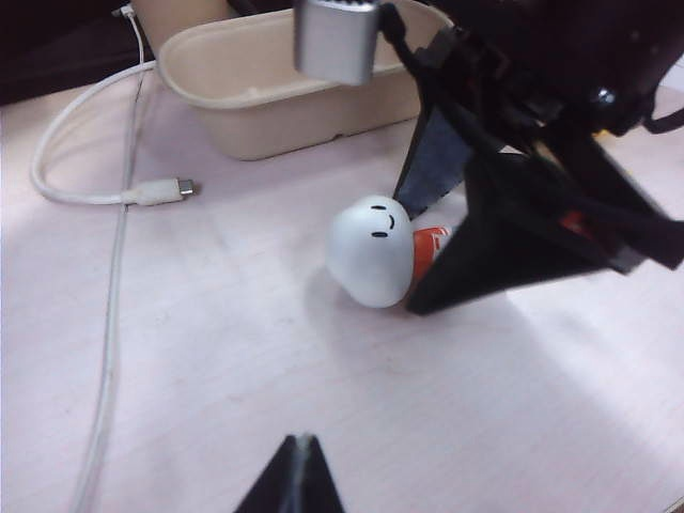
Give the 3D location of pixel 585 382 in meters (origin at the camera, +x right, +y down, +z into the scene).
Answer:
(0.093, 0.049, 0.193)

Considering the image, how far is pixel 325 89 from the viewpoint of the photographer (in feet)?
0.877

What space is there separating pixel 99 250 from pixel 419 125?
0.566 ft

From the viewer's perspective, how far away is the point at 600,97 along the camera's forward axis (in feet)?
0.490

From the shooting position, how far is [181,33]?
0.315 meters

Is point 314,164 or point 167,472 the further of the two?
point 314,164

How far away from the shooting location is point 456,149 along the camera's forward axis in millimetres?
229

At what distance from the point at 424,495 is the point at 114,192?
0.760 ft

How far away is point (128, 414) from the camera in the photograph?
0.189m

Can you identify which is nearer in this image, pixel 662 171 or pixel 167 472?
pixel 167 472

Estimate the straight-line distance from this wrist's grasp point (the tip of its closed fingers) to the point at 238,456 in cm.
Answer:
9.4

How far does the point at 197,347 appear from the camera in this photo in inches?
8.20

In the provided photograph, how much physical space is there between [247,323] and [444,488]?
0.105 meters

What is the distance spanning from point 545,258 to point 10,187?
0.977 ft

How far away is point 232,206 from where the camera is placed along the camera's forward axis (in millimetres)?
270

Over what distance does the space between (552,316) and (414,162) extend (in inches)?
3.69

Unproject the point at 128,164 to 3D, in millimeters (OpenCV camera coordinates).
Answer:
(-136, -57, 298)

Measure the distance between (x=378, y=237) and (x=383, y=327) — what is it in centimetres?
4.1

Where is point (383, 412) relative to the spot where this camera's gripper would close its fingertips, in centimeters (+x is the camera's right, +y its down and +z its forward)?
(2.2, 2.1, 9.2)

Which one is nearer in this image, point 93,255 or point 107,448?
point 107,448

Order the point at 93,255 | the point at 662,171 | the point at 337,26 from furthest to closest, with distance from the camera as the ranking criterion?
the point at 662,171
the point at 93,255
the point at 337,26

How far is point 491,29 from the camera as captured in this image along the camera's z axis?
5.72 inches

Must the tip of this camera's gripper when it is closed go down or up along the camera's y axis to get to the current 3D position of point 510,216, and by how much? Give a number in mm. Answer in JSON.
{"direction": "up", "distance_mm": 51}

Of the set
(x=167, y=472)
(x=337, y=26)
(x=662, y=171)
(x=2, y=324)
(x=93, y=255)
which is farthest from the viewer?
(x=662, y=171)

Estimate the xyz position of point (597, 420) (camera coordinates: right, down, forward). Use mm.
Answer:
(92, 61, 182)

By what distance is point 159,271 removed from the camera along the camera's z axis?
239 millimetres

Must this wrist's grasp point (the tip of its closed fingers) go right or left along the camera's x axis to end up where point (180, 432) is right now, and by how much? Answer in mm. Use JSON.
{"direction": "left", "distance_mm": 55}
